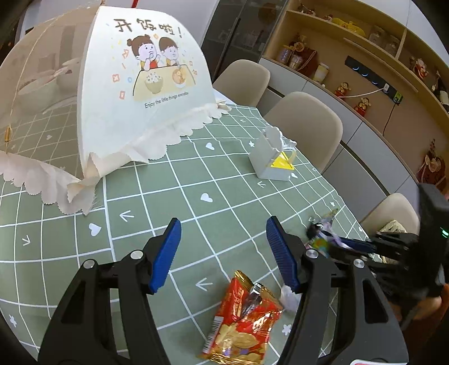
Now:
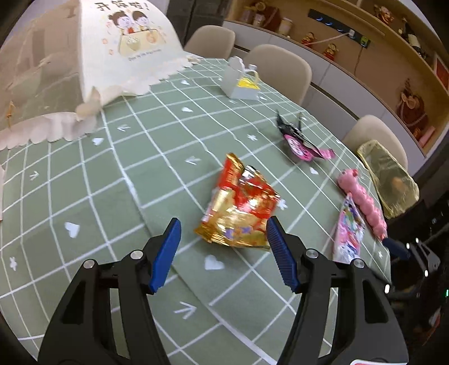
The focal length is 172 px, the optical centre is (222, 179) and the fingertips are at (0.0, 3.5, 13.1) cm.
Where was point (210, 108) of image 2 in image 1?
[233, 197]
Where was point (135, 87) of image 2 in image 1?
[148, 147]
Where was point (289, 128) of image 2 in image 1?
[319, 230]
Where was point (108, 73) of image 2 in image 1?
[114, 126]
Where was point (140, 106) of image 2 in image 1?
[151, 181]
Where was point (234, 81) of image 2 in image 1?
[268, 161]
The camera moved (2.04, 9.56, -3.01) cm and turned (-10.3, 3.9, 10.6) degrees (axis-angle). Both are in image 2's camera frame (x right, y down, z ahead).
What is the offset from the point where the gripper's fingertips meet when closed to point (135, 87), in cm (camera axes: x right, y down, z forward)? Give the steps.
Same point in image 1: (148, 147)
Lens distortion: too large to triangulate
Depth: about 24.0 cm
Right of the camera: about -15.1 cm
Down from the camera: about -15.9 cm
From the fingertips = (right, down, depth) - fingertips = (-15.1, -15.9, 24.0) - (0.0, 3.5, 13.1) = (-15.1, -19.4, 10.9) cm
Between the fingers? no
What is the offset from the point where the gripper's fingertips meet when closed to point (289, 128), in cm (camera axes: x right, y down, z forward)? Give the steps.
Same point in image 1: (319, 230)
Lens distortion: too large to triangulate
Depth: about 25.3 cm
Right of the camera: about 10.7 cm
Down from the camera: about -8.2 cm
From the fingertips = (right, down, depth) - fingertips = (10.7, -8.2, 25.3) - (0.0, 3.5, 13.1) = (10.7, -11.7, 12.2) cm
Between the fingers? no
